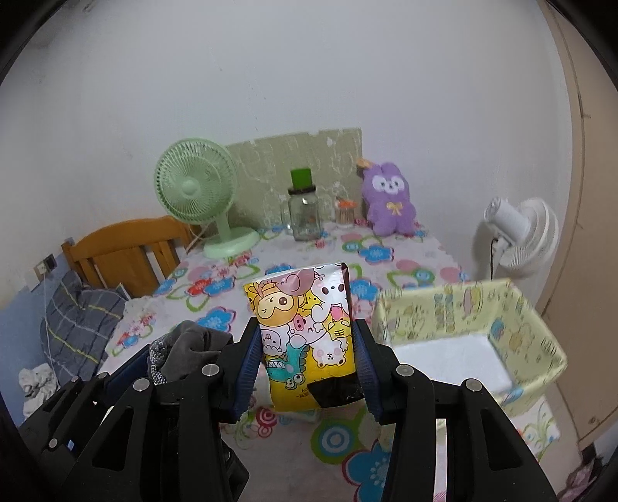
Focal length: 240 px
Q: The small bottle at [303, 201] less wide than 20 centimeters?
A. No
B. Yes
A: B
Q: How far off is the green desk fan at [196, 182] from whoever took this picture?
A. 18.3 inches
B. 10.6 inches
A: A
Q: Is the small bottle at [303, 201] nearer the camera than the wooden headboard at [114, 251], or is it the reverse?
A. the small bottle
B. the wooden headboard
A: A
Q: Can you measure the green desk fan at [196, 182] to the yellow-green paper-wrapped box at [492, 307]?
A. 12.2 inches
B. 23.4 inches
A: B
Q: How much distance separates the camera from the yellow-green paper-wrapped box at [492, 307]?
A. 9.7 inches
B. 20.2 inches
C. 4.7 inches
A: A
